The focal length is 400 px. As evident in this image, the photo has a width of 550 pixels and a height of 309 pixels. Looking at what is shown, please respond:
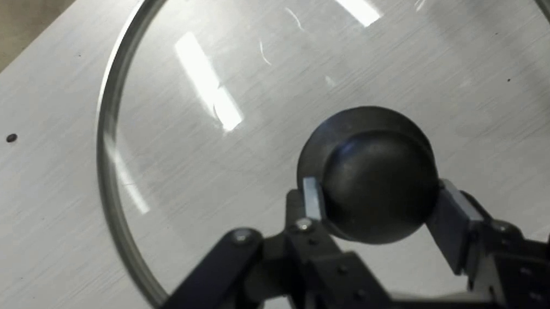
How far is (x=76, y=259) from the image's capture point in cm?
45.7

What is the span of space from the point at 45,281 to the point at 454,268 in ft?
1.546

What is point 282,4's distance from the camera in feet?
1.228

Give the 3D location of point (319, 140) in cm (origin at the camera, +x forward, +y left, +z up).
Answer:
(16.9, -1.9, 0.6)

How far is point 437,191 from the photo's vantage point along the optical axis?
0.508 ft

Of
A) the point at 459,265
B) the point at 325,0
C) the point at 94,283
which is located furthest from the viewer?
the point at 94,283

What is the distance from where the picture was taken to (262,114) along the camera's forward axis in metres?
0.400

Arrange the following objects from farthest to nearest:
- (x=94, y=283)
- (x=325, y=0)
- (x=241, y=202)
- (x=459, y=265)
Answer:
(x=94, y=283) > (x=241, y=202) > (x=325, y=0) > (x=459, y=265)

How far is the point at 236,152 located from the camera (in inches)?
16.24

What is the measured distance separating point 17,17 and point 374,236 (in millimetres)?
1369

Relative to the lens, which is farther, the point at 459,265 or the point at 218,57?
the point at 218,57

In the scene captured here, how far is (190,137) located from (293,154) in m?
0.106

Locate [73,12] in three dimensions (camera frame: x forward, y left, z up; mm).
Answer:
(393, 188, 134)

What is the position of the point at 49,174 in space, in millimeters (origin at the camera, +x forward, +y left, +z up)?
(435, 234, -22)

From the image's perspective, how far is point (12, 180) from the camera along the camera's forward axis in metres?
0.441

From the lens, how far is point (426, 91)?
14.87 inches

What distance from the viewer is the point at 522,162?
38.3cm

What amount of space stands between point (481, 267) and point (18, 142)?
0.453 metres

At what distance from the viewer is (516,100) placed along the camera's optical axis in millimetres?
370

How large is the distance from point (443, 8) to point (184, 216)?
0.329 metres

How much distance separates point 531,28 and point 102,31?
400mm

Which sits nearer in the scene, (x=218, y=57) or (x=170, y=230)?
(x=218, y=57)

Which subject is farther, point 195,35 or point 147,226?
point 147,226
